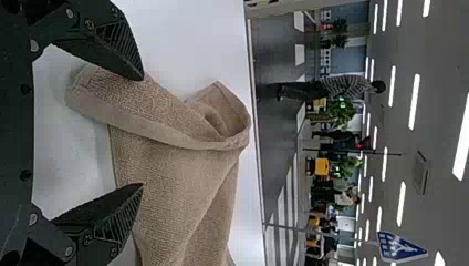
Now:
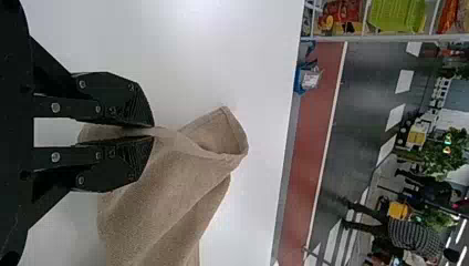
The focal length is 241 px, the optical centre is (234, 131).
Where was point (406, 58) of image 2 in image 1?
[296, 33]
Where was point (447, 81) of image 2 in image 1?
[327, 51]
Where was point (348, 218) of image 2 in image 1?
[289, 185]
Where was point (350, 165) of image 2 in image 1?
[278, 136]
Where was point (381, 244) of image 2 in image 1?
[317, 197]
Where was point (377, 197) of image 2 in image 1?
[304, 159]
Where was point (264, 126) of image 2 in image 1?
[231, 55]
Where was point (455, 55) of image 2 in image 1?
[327, 29]
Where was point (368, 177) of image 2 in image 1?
[294, 144]
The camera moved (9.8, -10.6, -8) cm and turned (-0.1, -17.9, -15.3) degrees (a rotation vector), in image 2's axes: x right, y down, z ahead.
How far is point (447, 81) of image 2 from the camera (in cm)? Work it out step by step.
Match in image 1: (327, 51)
Lens distortion: small
Without the rotation = (327, 51) rotated by (0.1, 17.9, 15.3) degrees = (452, 78)
Parallax in x = 452 - 447 = 5 px, too small to triangulate
Estimated depth ≈ 930.6 cm
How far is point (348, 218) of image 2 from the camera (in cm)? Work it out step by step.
Match in image 1: (289, 185)
Lens distortion: small
Without the rotation = (289, 185) rotated by (0.1, 17.9, 15.3) degrees = (357, 216)
Parallax in x = 357 - 348 = 9 px, too small to triangulate
Estimated depth ≈ 496.2 cm
